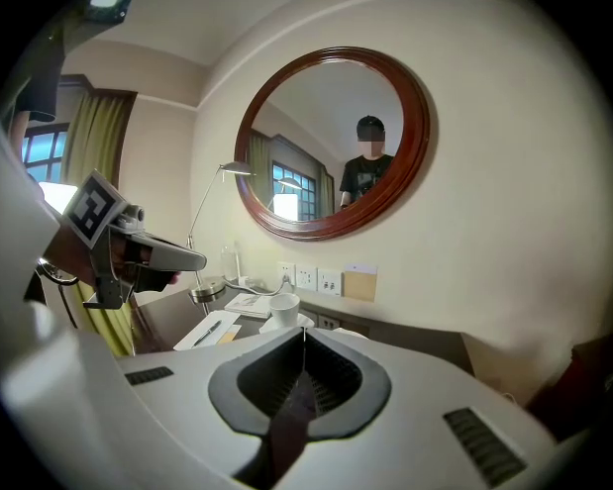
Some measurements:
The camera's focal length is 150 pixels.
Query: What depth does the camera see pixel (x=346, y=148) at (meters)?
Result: Approximately 0.400m
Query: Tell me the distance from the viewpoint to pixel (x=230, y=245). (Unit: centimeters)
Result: Approximately 81.1cm
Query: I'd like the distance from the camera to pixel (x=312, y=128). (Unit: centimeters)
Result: Approximately 44.3cm
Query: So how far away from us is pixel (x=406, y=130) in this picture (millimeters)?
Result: Approximately 297mm
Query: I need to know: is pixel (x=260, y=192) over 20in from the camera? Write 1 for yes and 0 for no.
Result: 1
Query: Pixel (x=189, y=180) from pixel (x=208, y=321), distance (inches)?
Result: Approximately 49.2in
